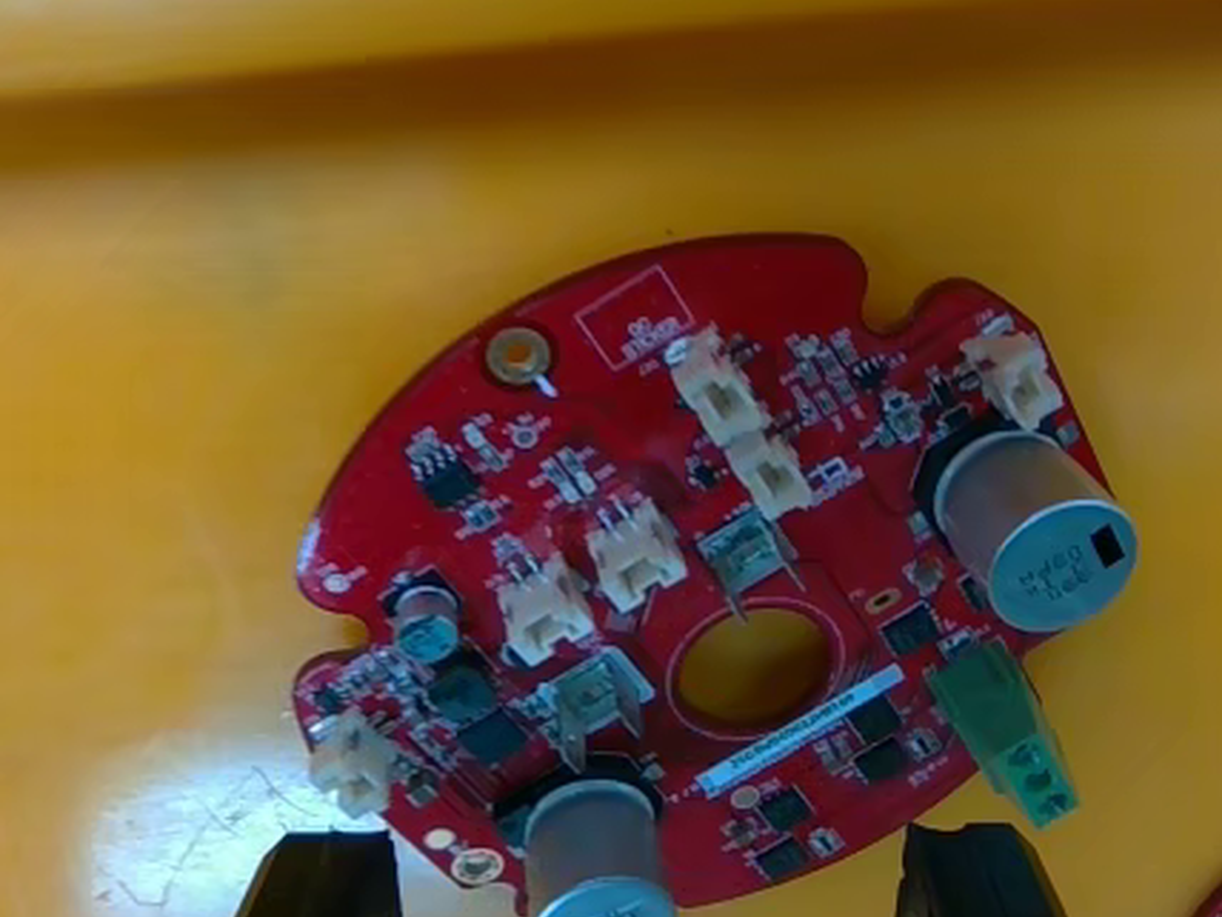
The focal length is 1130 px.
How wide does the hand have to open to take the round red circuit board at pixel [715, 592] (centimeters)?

9.4 centimeters.

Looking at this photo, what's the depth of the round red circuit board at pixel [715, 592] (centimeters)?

12.4 centimeters.

